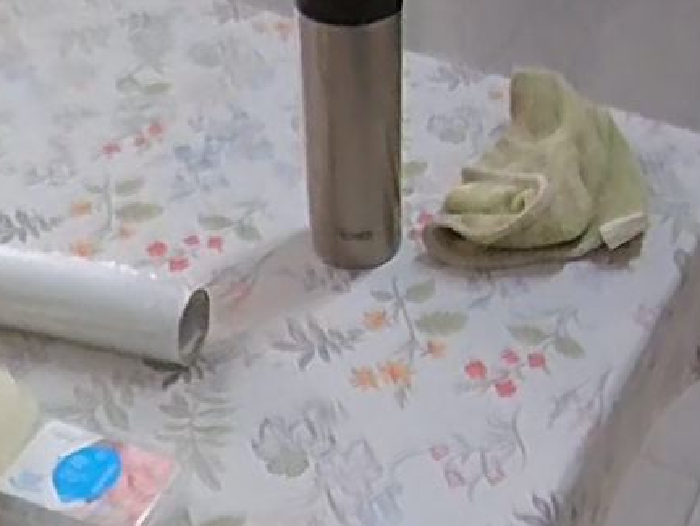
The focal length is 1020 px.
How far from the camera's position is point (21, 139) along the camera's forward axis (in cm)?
83.6

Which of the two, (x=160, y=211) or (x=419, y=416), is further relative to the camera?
(x=160, y=211)

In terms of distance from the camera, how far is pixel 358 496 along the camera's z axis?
55.5 cm

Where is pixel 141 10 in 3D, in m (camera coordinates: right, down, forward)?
(-0.199, -0.243, 1.015)

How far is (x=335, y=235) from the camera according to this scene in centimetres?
69.6

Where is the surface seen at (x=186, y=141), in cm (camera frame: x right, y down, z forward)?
(-12.9, -9.6, 83.3)

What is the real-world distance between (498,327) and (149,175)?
11.94 inches

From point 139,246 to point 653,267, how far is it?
14.07 inches

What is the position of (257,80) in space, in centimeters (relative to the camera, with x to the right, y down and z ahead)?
(-7.9, -15.8, 90.1)

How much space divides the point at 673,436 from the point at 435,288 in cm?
91.0

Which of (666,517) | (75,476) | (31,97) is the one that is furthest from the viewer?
(666,517)

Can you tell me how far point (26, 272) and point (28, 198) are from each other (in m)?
0.15

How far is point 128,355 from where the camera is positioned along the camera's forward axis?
641mm

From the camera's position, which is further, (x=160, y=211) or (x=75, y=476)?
(x=160, y=211)

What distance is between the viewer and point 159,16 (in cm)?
100.1

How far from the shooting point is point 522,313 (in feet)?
2.17

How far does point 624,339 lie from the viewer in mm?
642

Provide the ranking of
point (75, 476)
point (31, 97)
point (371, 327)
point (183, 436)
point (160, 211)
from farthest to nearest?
point (31, 97) → point (160, 211) → point (371, 327) → point (183, 436) → point (75, 476)

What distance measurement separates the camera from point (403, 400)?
1.996ft

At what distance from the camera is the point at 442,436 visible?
0.58 metres

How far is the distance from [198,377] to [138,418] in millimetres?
43

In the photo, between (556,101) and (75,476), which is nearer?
(75,476)

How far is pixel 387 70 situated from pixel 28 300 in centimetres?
25.8
